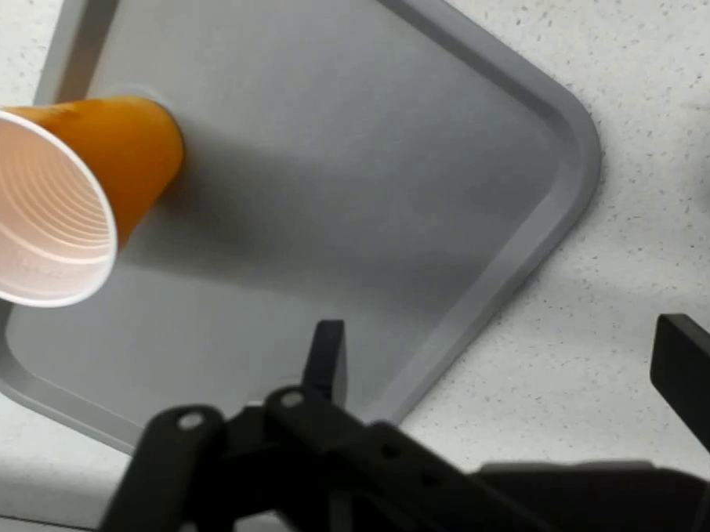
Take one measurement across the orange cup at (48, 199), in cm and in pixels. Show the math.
True size ≈ 9.0 cm
Opposite edges: (42, 107), (56, 306)
Size in pixels = √((56 − 42)² + (306 − 107)²) = 199 px
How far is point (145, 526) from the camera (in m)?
0.080
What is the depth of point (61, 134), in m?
0.237
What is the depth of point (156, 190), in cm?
31.5
